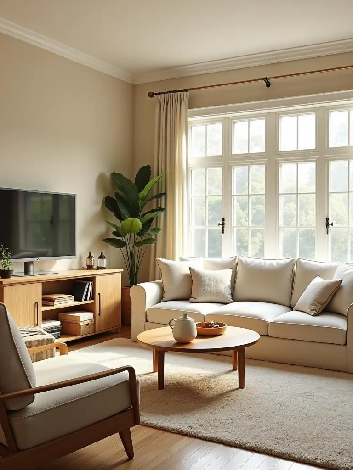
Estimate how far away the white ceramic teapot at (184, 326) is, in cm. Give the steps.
Endpoints: (178, 318), (190, 342)
Physical span ~ 19.8 cm
Apparent span = sqrt((190 - 178)**2 + (342 - 318)**2) = 27 px
Focal length ~ 470 px
Distance = focal length * physical span / apparent span = 470 * 19.8 / 27 = 344.7 cm
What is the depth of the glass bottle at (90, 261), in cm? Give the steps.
Endpoints: (90, 251), (89, 269)
Physical span ~ 19.5 cm
Apparent span = sqrt((90 - 89)**2 + (269 - 251)**2) = 18 px
Distance = focal length * physical span / apparent span = 470 * 19.5 / 18 = 509.2 cm
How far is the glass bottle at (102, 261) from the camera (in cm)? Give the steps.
Endpoints: (102, 251), (102, 269)
Physical span ~ 20.1 cm
Apparent span = 269 - 251 = 18 px
Distance = focal length * physical span / apparent span = 470 * 20.1 / 18 = 524.8 cm
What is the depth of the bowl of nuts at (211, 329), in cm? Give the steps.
Endpoints: (196, 328), (226, 328)
Physical span ~ 23.2 cm
Apparent span = 226 - 196 = 30 px
Distance = focal length * physical span / apparent span = 470 * 23.2 / 30 = 363.5 cm
